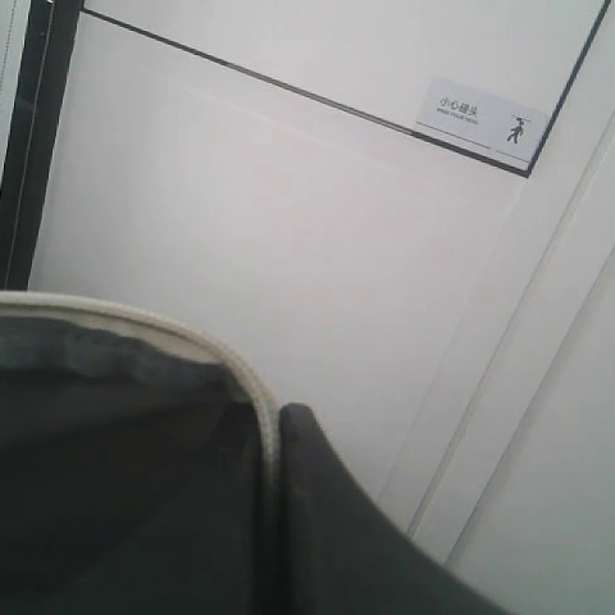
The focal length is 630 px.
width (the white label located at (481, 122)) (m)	0.063
